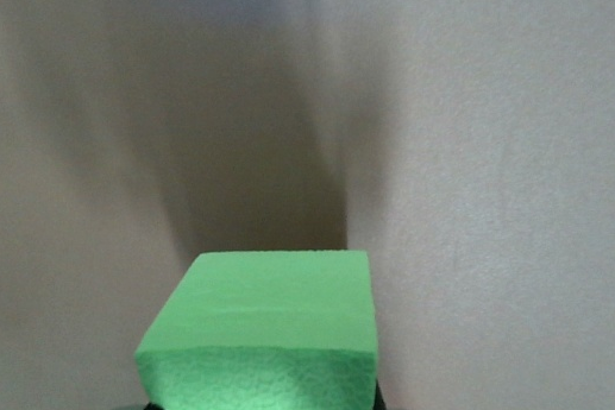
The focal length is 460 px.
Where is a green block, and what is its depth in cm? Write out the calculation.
Pixel: (256, 358)
Opposite edges: (142, 378), (375, 378)
Size in the image = 375 − 142 = 233 px
True size ≈ 5.7 cm
Distance = focal length × true size ÷ size in the image = 460 × 5.7 ÷ 233 = 11.3 cm
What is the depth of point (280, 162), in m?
0.180
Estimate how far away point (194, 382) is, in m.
0.111
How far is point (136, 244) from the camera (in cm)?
20.3
